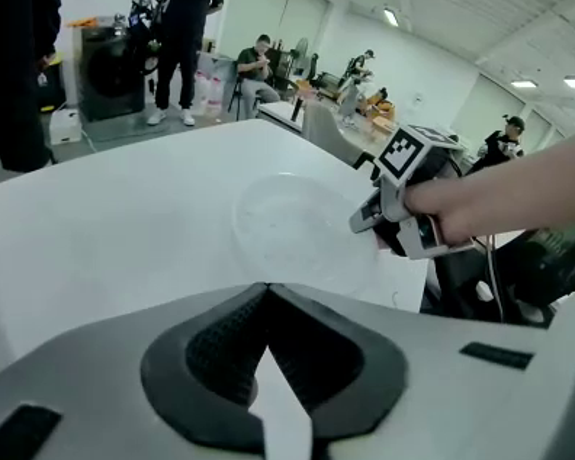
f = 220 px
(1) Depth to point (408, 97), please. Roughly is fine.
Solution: Point (408, 97) sits about 428 cm away.
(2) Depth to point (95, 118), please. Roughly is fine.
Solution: Point (95, 118) sits about 138 cm away.
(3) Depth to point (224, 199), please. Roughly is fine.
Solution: Point (224, 199) sits about 35 cm away.
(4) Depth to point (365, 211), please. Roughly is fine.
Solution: Point (365, 211) sits about 31 cm away.
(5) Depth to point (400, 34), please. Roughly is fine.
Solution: Point (400, 34) sits about 349 cm away.
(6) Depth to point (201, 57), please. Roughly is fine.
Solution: Point (201, 57) sits about 213 cm away.
